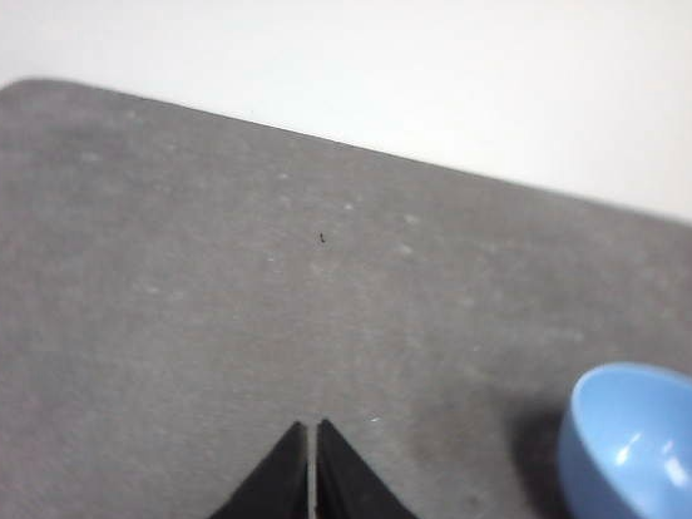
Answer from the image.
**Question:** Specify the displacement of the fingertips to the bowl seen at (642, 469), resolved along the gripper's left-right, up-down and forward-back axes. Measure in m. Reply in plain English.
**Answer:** 0.175 metres right, 0.120 metres down and 0.150 metres forward from the fingertips.

